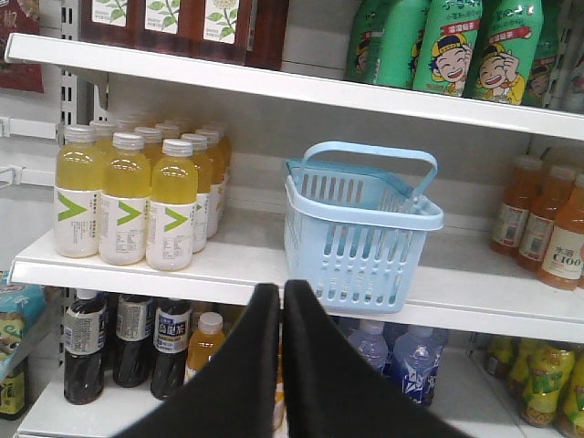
side offset from the jaws to the basket at x=358, y=229	right: 10.2 cm
jaw tips to the basket at x=358, y=229 forward along the gripper's pointing direction	40.2 cm
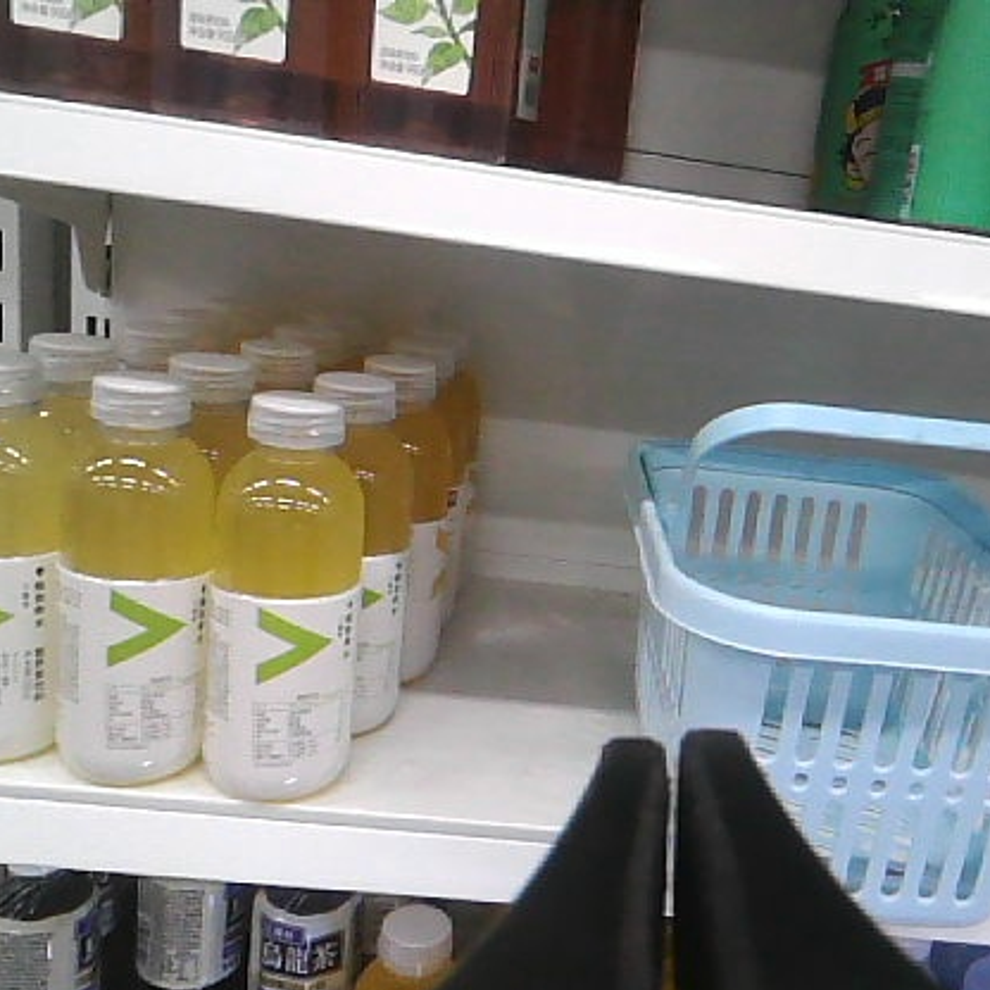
side offset from the jaws to the basket at x=891, y=762	right: 9.6 cm
jaw tips to the basket at x=891, y=762 forward along the gripper's pointing direction	31.1 cm
